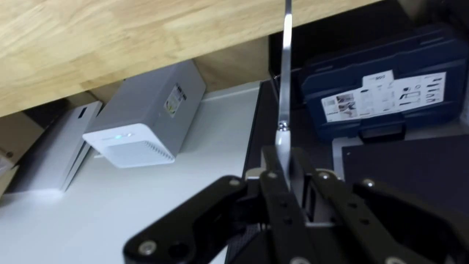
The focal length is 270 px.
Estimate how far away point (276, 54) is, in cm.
88.2
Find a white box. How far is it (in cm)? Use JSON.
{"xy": [136, 133], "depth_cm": 102.7}
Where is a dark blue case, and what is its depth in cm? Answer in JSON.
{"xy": [427, 50], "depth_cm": 61.5}
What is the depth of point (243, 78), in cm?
137.4
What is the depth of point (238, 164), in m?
1.027
